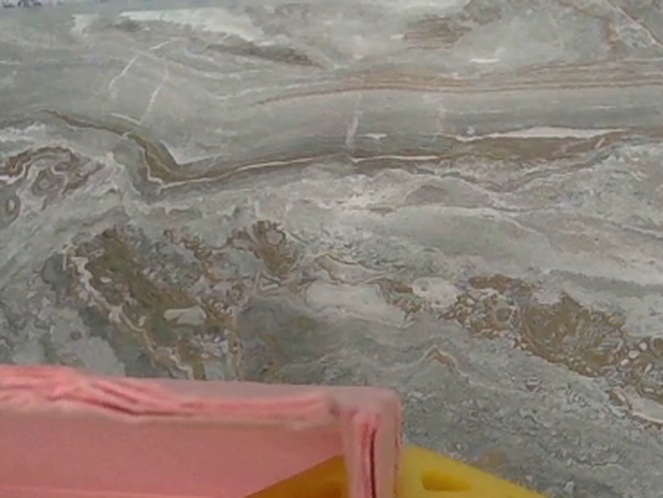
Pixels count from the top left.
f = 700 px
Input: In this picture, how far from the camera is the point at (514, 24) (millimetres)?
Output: Roughly 348 millimetres.
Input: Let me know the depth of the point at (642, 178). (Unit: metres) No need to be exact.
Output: Roughly 0.27 metres.
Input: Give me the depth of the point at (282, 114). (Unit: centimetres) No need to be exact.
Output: Roughly 33 centimetres.
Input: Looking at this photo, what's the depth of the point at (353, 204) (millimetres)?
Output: Roughly 290 millimetres.
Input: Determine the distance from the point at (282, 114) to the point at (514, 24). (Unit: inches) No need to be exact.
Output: Roughly 5 inches.
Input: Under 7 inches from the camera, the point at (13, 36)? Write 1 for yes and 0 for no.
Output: 0
